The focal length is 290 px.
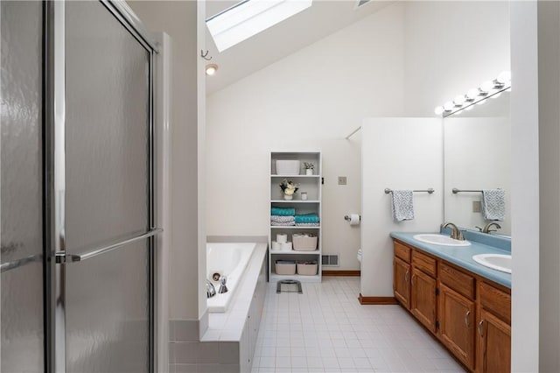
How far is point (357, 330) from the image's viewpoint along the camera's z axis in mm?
2510

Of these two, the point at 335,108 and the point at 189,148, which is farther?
the point at 335,108

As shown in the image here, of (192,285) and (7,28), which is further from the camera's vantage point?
(192,285)

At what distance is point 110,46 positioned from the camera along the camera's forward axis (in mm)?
869

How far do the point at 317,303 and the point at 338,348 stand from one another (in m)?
0.88

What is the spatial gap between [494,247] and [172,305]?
2484 millimetres

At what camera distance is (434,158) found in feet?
10.2

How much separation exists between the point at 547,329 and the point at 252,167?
3.42m

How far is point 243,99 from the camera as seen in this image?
3971 mm

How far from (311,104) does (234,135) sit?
1138 mm

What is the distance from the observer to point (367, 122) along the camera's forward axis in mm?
3109

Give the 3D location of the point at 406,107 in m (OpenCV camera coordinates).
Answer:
(1.73, -1.08, 3.92)

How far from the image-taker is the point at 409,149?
3115mm

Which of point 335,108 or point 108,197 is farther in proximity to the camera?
point 335,108

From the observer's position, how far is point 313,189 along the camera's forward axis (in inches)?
158

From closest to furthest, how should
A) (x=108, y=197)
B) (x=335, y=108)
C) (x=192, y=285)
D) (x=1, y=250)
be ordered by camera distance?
(x=1, y=250), (x=108, y=197), (x=192, y=285), (x=335, y=108)

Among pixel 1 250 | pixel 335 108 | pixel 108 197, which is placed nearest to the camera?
pixel 1 250

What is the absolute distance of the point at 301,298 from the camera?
3254mm

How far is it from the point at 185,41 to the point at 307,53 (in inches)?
117

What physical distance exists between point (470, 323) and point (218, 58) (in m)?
3.21

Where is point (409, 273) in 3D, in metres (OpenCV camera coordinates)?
(1.23, 0.82, 2.72)

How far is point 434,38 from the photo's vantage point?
10.8ft

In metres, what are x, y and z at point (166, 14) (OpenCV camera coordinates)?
(-0.53, -0.81, 1.35)
